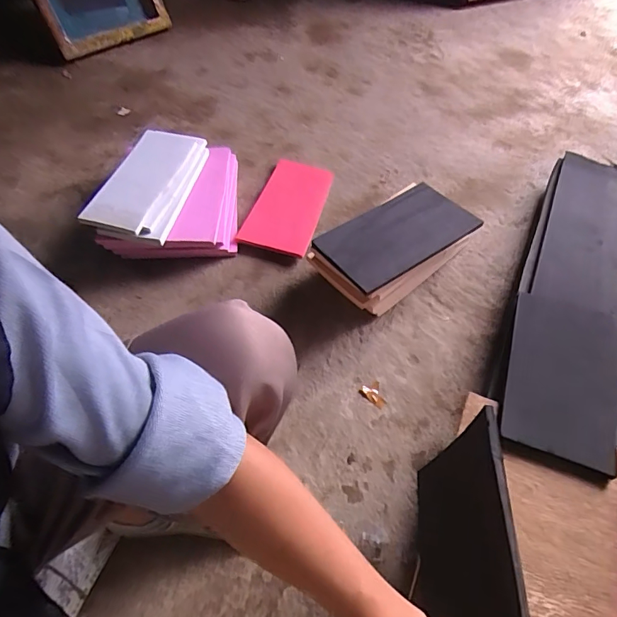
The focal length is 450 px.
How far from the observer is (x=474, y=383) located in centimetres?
76.3

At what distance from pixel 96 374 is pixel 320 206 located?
0.807 metres

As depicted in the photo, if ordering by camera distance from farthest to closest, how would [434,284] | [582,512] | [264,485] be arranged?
[434,284], [582,512], [264,485]

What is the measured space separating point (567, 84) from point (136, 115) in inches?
50.40

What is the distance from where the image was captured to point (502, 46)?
4.892ft

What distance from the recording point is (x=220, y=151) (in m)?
0.995

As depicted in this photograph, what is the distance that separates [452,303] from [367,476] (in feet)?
1.224

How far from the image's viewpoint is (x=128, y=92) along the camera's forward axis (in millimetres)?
1270

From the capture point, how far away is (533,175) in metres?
1.094

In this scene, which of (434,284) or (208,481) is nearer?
(208,481)

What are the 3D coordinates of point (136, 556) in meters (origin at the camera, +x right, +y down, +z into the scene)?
(-0.232, 0.333, 0.605)

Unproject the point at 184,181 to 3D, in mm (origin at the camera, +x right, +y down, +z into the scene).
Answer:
(-254, -261, 921)

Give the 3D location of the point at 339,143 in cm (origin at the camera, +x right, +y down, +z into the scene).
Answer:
(7.8, -42.0, 114.8)

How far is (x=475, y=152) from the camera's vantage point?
1.144 meters

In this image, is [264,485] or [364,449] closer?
[264,485]

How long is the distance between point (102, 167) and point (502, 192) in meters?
0.954

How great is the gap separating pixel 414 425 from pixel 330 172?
631mm

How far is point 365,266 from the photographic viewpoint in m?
0.737

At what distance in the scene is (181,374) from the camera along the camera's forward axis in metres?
0.294

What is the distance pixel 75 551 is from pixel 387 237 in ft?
2.106

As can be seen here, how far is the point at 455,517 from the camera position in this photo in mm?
575

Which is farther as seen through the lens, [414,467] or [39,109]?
[39,109]

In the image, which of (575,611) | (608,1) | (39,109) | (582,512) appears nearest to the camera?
(575,611)
